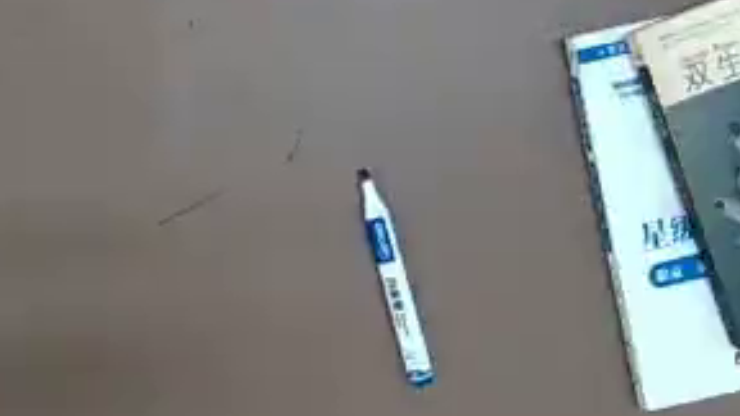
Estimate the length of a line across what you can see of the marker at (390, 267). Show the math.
True size ~ 13.7 cm
Opposite edges: (364, 171), (424, 387)
Apparent size = sqrt((424 - 364)**2 + (387 - 171)**2) = 224 px
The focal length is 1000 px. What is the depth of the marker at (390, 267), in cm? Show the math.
Depth = focal length * true size / apparent size = 1000 * 13.7 / 224 = 61.2 cm
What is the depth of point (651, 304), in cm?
61.4
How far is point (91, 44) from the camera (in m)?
0.603
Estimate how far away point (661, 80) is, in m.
0.597
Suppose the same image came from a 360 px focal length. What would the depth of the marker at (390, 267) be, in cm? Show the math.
Depth = focal length * true size / apparent size = 360 * 13.7 / 224 = 22.0 cm
